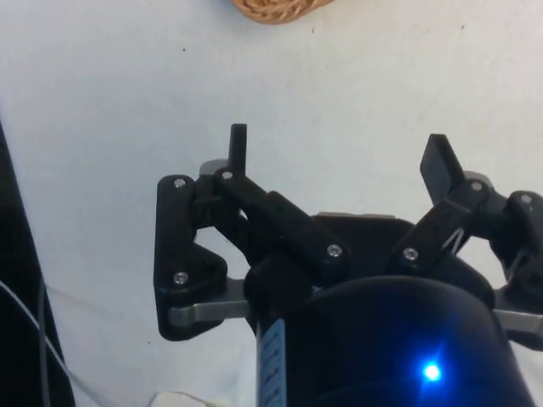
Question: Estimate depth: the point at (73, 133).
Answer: 0.517 m

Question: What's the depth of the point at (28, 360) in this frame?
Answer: 0.720 m

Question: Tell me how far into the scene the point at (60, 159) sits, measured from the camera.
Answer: 0.535 m

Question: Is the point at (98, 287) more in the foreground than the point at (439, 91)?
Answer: No

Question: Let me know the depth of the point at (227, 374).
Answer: 0.724 m

